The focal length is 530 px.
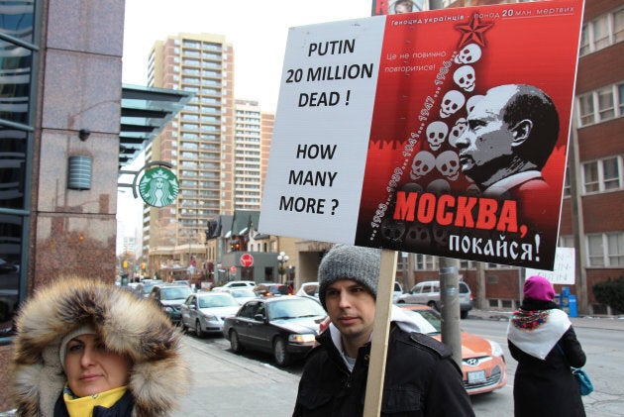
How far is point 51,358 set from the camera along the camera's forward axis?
2.50 metres

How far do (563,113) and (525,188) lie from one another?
0.33 meters

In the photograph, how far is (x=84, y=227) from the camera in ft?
25.1

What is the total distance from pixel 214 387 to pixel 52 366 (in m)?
6.66

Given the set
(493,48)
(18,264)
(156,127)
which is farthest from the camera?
(156,127)

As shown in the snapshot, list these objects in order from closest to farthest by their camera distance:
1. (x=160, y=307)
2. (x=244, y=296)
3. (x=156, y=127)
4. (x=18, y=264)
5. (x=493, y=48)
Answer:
(x=493, y=48), (x=160, y=307), (x=18, y=264), (x=156, y=127), (x=244, y=296)

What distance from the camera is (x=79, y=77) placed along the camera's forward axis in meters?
7.74

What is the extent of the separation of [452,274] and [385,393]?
4.08 meters

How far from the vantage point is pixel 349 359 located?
241 cm

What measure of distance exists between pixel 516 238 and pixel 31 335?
7.19 ft

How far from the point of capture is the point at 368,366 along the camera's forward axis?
7.10 feet

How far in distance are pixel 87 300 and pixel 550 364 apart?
346 cm

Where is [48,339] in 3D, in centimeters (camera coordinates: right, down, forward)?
(-121, 60, 244)

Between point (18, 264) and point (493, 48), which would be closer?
point (493, 48)

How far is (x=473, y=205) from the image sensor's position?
227 cm

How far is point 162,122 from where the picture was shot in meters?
14.0

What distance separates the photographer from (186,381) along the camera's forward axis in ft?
8.46

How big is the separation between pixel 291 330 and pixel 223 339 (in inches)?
275

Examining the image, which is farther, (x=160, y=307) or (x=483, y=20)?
(x=160, y=307)

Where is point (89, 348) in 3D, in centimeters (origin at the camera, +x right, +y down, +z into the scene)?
(-101, 63, 242)

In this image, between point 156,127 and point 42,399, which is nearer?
point 42,399

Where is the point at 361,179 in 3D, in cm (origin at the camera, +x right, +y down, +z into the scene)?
(24, -14, 256)

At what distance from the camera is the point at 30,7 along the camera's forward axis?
7.48 metres
